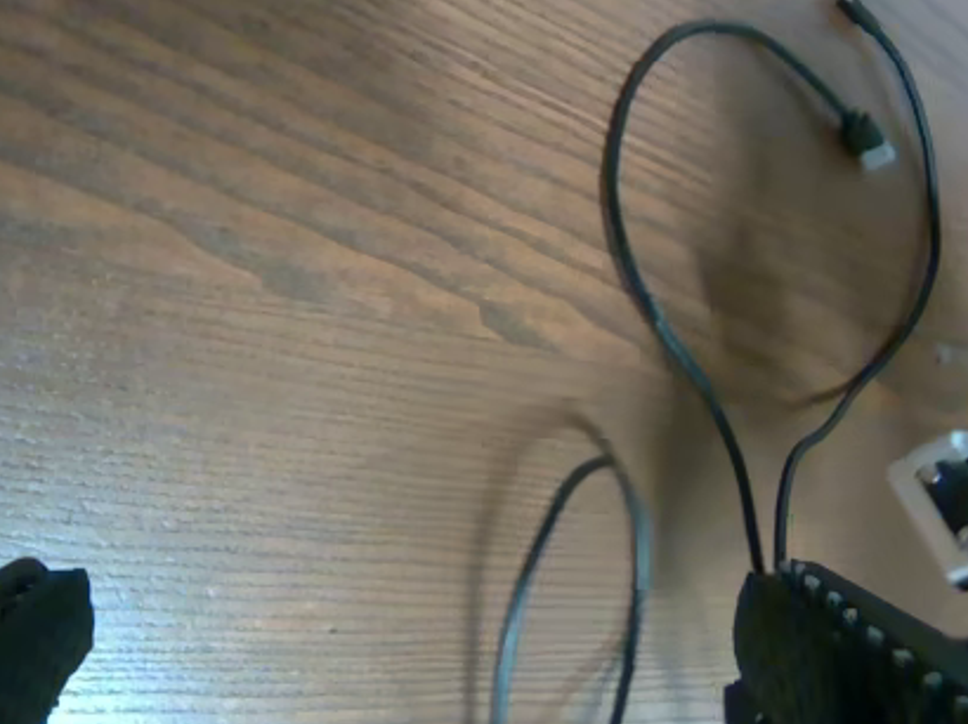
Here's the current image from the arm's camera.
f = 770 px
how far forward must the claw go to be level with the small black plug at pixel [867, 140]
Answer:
12.2 inches
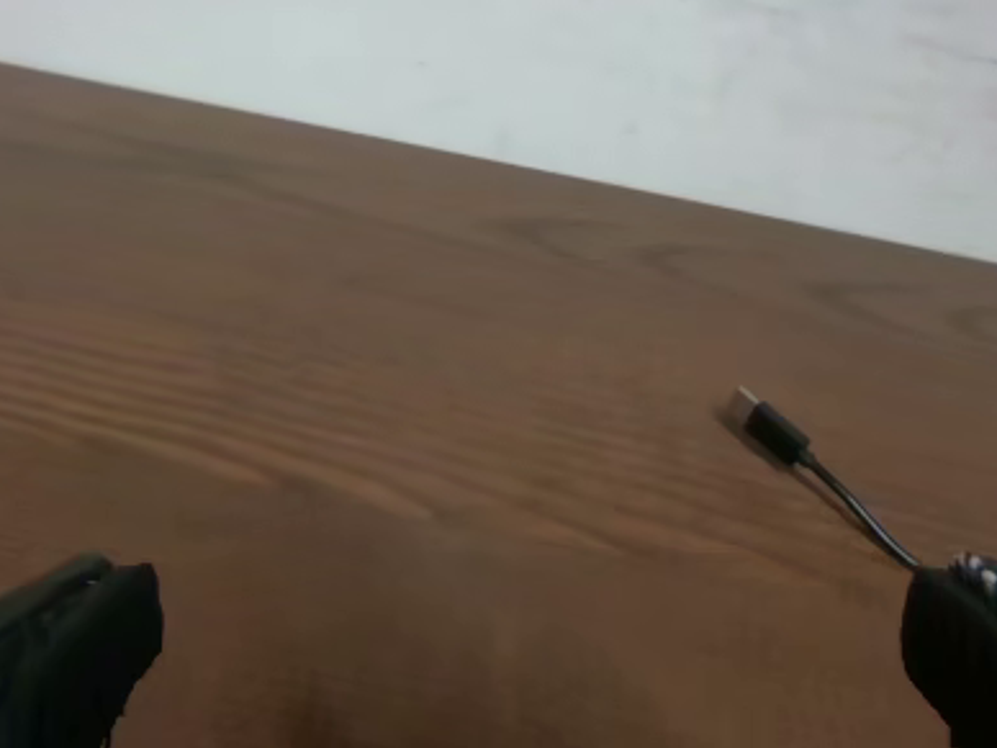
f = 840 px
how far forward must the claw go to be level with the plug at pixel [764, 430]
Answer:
9.9 inches
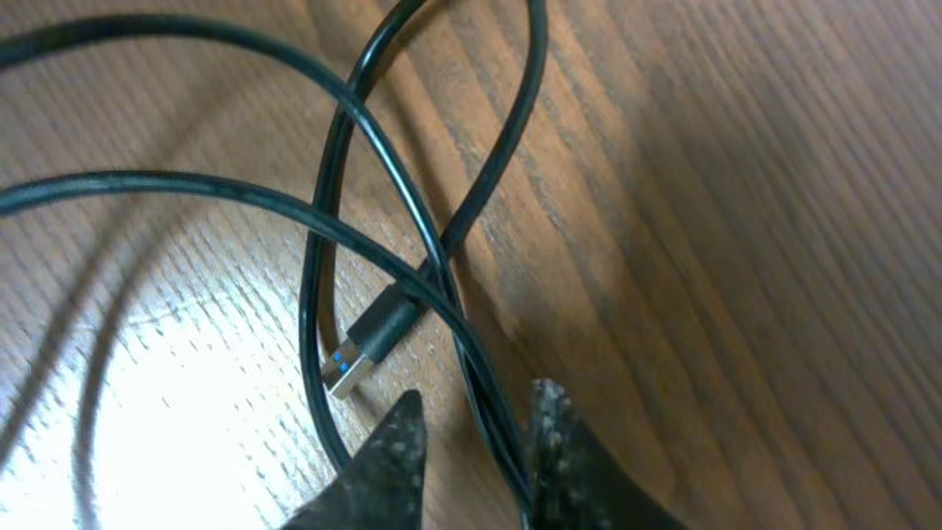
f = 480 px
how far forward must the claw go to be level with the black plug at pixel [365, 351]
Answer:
1.0 inches
